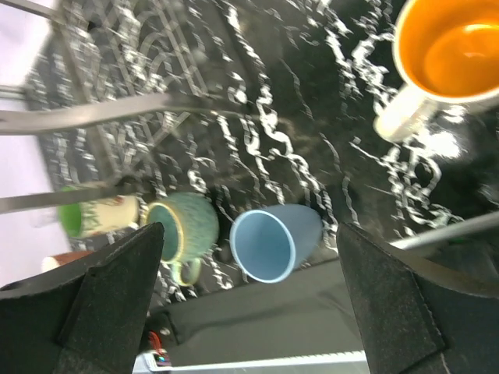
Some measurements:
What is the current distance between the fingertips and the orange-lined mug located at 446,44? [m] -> Something like 0.270 metres.
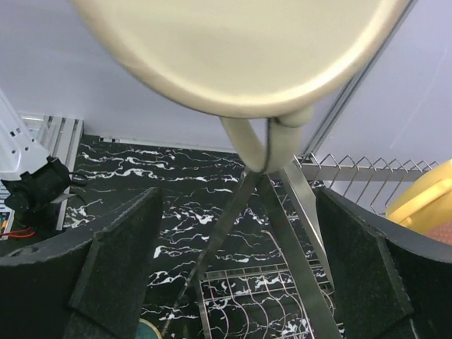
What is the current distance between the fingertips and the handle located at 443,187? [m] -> Something like 0.282 metres.
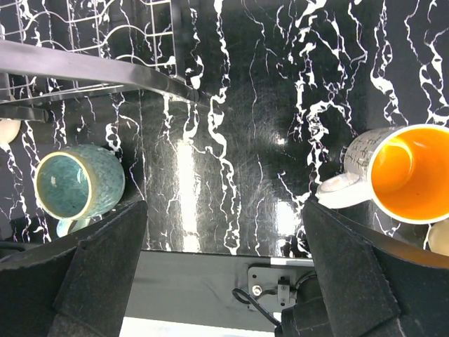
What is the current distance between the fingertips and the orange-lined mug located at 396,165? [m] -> Something like 0.284 metres.
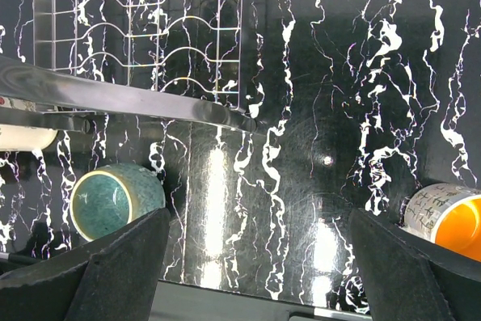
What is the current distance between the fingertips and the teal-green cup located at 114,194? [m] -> Something like 0.376 metres.
